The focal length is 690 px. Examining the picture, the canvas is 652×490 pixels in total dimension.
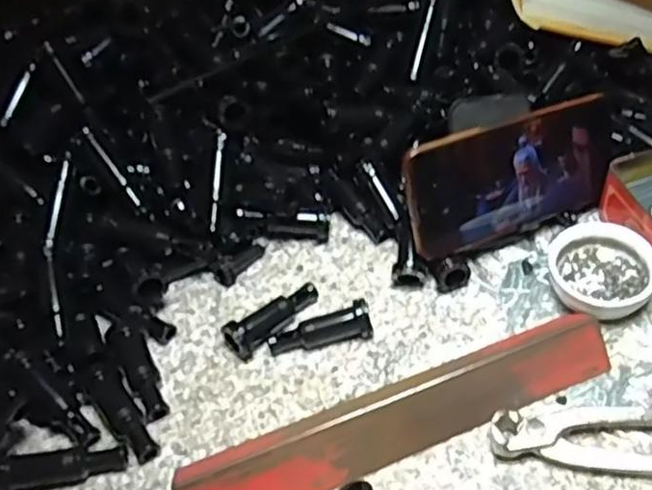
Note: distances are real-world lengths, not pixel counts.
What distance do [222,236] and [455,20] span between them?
0.248 metres

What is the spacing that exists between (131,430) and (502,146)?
28.9 cm

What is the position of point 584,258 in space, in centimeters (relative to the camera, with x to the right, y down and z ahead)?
(18.3, 1.0, 46.2)

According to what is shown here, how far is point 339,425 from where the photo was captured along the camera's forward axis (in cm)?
37.9

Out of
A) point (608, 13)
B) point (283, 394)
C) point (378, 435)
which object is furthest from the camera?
point (608, 13)

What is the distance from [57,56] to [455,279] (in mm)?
317

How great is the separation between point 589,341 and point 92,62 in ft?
1.293

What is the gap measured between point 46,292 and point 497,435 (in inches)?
11.53

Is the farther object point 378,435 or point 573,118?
point 573,118

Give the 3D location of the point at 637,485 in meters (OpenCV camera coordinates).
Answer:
(0.173, 0.134, 0.352)

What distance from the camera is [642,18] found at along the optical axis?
61.4cm

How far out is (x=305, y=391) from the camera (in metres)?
0.432

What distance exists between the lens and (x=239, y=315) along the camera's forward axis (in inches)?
18.99

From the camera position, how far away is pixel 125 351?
0.455m

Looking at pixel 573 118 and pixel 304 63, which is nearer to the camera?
pixel 573 118

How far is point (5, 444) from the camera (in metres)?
0.429

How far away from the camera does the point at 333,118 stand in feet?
1.658

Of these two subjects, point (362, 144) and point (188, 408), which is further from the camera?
point (362, 144)

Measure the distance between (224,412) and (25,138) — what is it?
241 mm

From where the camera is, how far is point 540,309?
449mm

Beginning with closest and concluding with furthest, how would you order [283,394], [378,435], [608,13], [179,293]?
[378,435], [283,394], [179,293], [608,13]

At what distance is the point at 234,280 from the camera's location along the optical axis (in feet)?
1.653

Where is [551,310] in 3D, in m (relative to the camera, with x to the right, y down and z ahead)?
(0.154, 0.044, 0.448)
